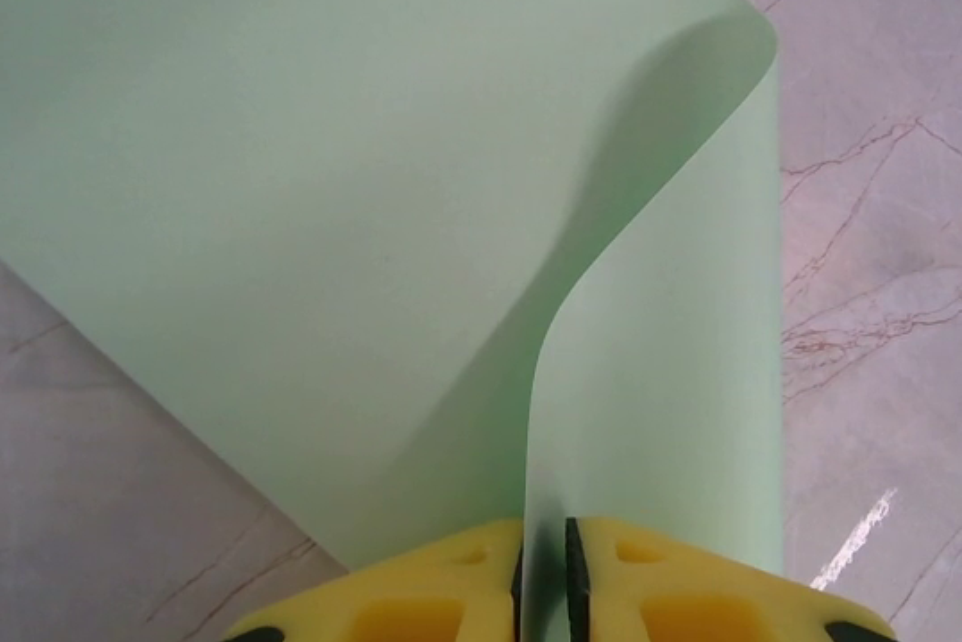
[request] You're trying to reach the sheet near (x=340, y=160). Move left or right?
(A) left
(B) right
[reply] A
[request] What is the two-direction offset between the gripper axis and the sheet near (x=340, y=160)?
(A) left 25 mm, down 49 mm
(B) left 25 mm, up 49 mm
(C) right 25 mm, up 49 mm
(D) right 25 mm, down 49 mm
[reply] B
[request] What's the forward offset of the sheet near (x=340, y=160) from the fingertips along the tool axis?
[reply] 15 mm
